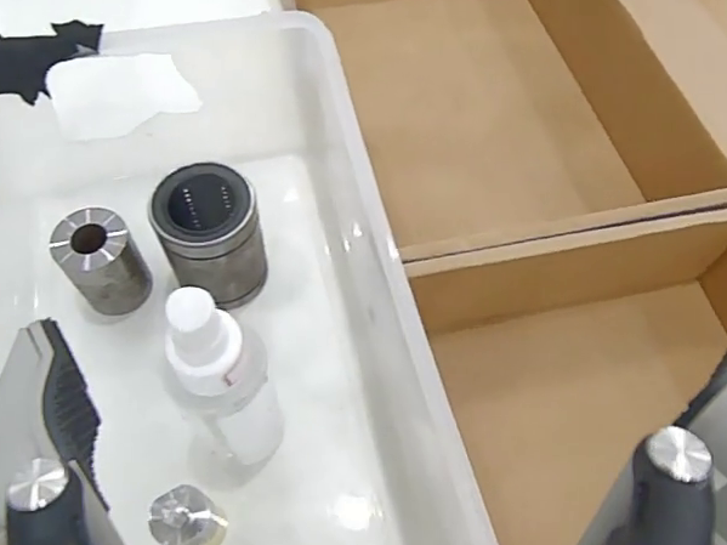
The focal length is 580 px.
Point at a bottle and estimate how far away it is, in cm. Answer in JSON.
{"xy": [217, 362], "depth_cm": 21.4}
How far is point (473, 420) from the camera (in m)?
0.310
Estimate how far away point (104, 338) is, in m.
0.318
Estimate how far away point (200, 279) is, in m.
0.298
